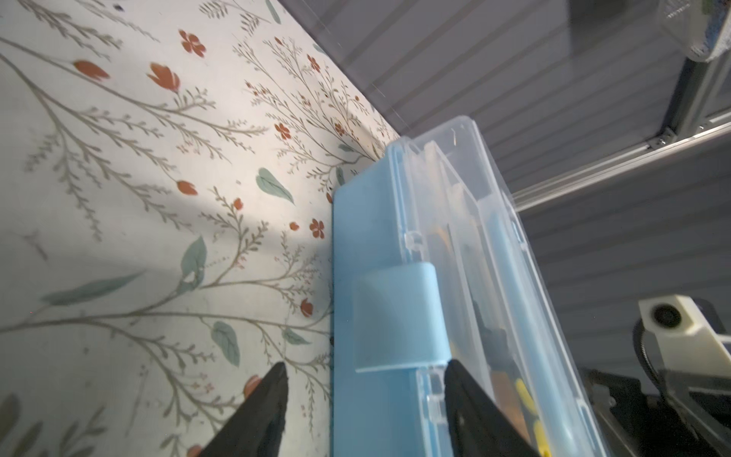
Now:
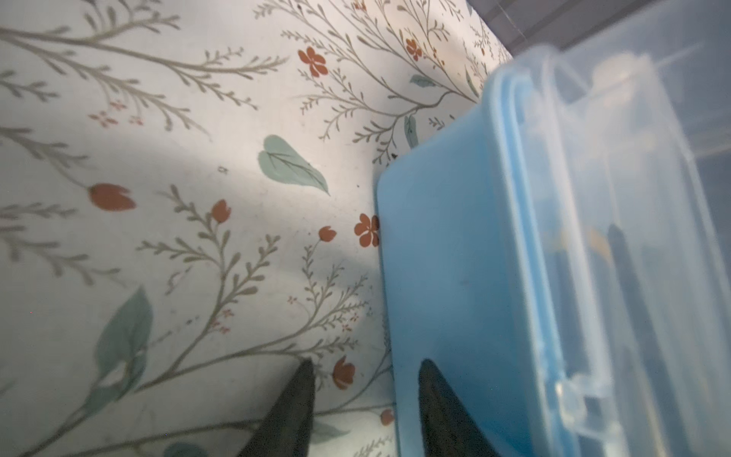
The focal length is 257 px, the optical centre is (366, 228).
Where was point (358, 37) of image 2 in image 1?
[306, 119]
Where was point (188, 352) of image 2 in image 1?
[224, 275]
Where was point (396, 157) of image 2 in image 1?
[332, 189]
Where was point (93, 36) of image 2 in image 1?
[177, 109]
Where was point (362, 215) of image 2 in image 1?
[313, 219]
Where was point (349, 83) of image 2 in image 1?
[303, 144]
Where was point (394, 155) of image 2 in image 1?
[331, 188]
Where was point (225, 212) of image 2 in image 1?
[240, 204]
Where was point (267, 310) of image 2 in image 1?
[263, 261]
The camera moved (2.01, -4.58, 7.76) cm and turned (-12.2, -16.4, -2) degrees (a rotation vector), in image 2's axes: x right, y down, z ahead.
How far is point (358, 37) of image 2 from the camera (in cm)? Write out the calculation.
In image 1: (306, 119)
Lens distortion: small, but non-square pixels can throw off triangulation
Estimated depth ≈ 14.7 cm
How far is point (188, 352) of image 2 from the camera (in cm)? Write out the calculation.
In image 1: (224, 275)
Lens distortion: small, but non-square pixels can throw off triangulation
Estimated depth ≈ 7.9 cm
